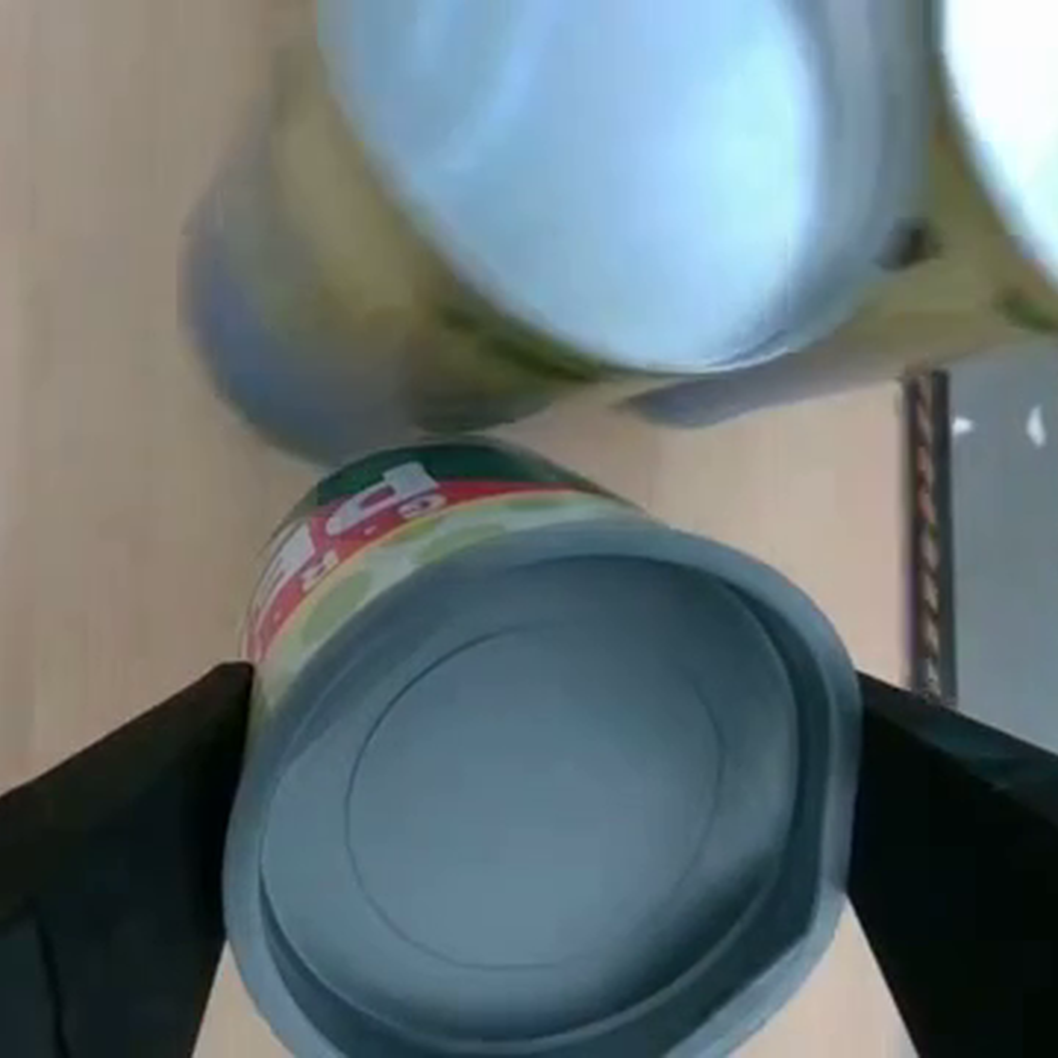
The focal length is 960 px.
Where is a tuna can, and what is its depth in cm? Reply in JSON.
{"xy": [539, 824], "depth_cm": 9.6}
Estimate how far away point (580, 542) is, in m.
0.083
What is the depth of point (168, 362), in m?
0.201
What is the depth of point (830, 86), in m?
0.107
